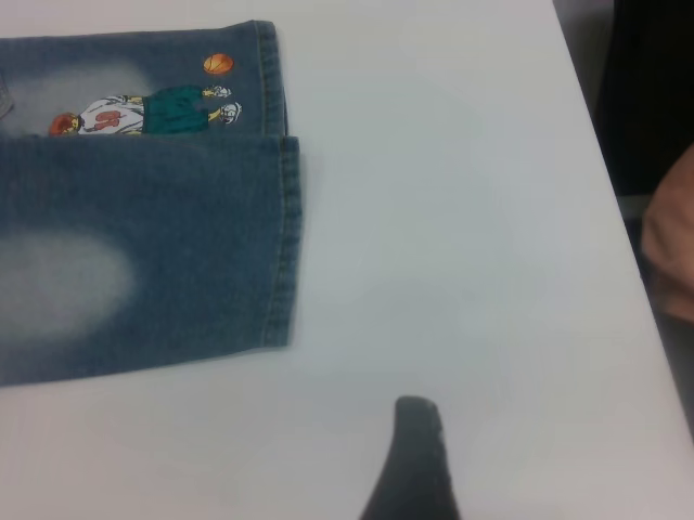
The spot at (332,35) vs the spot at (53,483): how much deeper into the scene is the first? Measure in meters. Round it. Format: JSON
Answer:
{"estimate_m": 0.22}
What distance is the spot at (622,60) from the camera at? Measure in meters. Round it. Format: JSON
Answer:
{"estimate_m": 0.80}
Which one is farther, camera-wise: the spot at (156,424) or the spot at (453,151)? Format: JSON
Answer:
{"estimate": "spot at (453,151)"}
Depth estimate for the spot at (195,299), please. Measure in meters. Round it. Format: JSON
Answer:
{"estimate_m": 0.48}
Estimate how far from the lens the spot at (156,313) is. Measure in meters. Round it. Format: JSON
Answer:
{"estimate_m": 0.48}
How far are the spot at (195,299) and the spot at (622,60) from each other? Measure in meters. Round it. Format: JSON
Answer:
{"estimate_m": 0.61}
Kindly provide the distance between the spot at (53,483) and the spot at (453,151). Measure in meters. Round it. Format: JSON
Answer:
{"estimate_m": 0.38}
